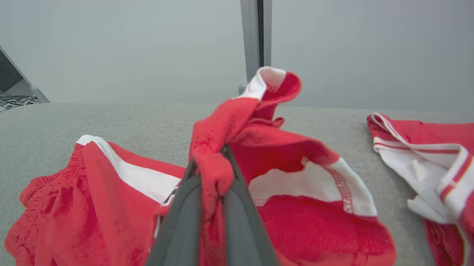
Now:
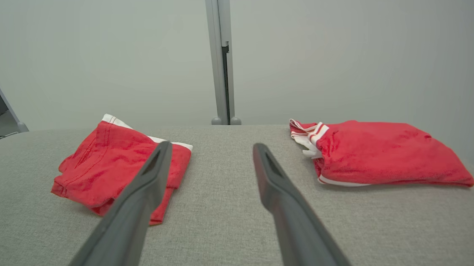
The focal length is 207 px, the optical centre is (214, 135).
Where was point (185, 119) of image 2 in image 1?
[205, 86]
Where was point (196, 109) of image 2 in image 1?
[219, 73]
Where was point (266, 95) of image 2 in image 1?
[318, 53]
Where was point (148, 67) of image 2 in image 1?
[154, 15]
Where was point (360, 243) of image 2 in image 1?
out of view
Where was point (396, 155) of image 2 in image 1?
out of view
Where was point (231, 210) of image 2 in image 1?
out of view
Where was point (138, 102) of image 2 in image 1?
[148, 64]
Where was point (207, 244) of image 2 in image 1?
out of view
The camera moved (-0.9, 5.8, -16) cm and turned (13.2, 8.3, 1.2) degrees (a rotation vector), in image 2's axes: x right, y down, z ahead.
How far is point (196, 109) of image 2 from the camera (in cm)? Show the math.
Same point in image 1: (219, 73)
Lens distortion: small
Corrected for the turn = (219, 73) rotated by (-13.2, -8.3, -1.2) degrees = (188, 122)
Disparity in y = 122 - 109 = 13 px
Pixels from centre = 122 - 135 = -13 px
Depth = (focal length · move down - pixels from centre · move ahead) / disparity = (207 · 5.8 - (-13) · (-16)) / 13 = (1200.6 - 208) / 13 = 992.6 / 13 = 76.4 cm
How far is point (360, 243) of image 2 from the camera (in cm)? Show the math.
Same point in image 1: out of view, so can't triangulate
Estimated depth ≈ 20.6 cm
